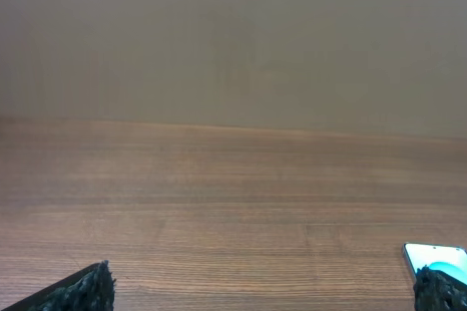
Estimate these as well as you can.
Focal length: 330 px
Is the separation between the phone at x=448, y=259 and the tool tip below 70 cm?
yes
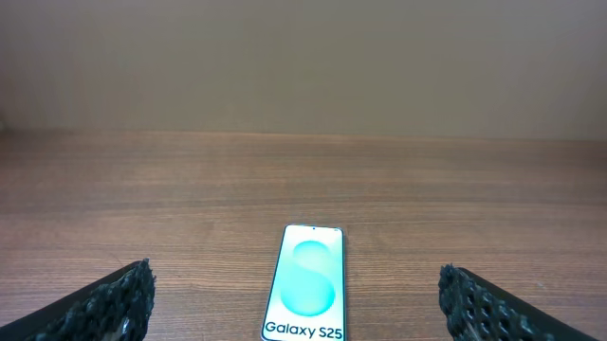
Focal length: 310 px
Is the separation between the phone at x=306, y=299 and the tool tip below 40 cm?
yes
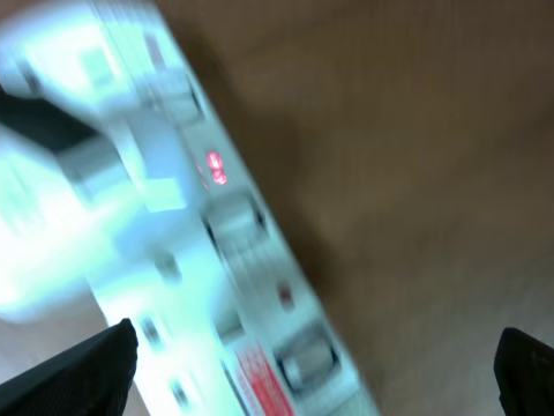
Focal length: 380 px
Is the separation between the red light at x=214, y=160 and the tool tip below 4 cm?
no
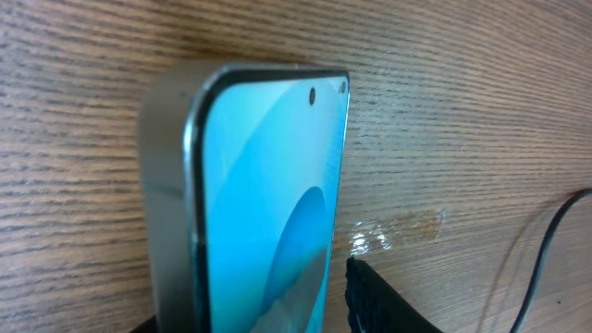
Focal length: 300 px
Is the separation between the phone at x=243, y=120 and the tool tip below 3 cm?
no
